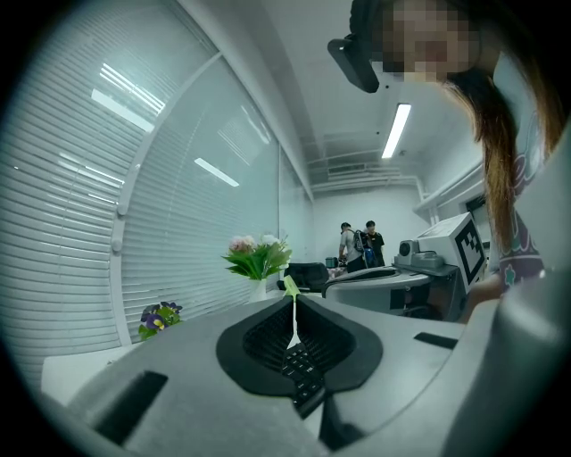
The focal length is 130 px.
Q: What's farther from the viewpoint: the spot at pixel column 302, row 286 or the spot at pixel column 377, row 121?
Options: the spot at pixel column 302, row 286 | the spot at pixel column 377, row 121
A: the spot at pixel column 377, row 121
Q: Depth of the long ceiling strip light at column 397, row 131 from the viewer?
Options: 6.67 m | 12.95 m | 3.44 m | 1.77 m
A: 1.77 m
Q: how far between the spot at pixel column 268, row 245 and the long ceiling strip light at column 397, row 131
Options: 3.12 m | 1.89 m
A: 3.12 m
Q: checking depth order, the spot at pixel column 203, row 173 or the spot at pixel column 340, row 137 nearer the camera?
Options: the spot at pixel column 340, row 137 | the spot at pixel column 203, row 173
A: the spot at pixel column 203, row 173
